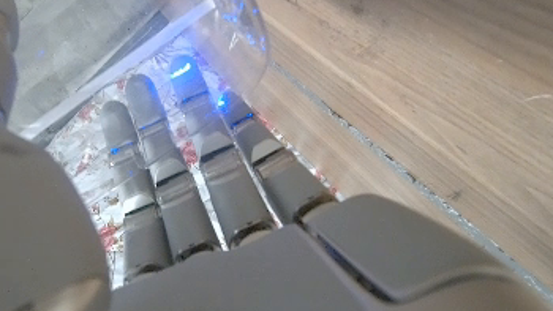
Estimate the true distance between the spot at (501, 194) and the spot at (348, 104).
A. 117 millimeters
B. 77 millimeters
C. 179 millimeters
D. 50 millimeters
A

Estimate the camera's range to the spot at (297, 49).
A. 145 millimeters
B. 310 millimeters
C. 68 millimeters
B

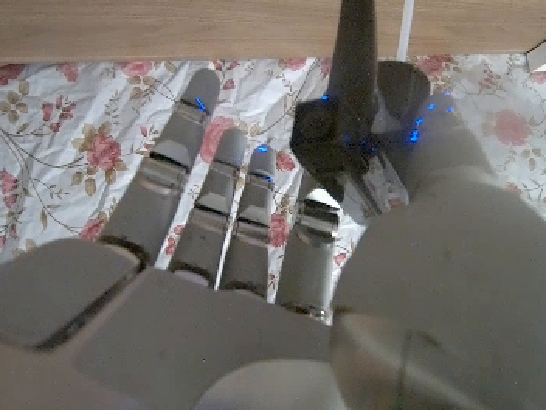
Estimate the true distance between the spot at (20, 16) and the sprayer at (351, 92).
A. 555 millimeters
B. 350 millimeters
A

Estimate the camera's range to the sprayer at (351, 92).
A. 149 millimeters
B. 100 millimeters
B

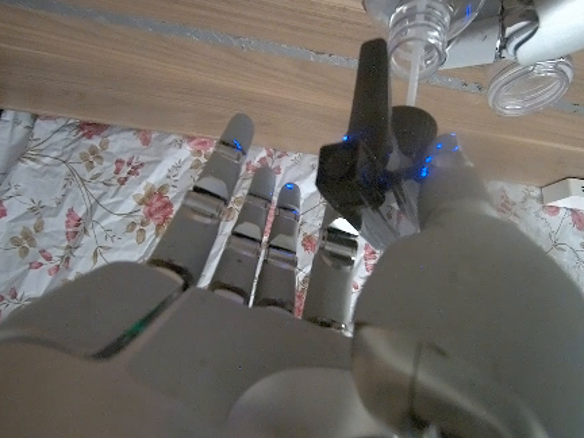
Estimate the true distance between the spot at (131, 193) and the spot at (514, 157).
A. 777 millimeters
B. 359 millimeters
A

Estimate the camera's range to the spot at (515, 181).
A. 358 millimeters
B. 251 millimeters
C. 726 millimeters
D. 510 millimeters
C

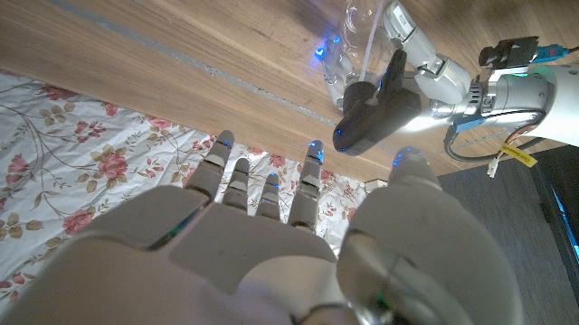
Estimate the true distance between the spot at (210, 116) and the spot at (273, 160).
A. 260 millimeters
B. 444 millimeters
A

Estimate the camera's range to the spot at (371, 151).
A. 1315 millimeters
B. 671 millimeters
B

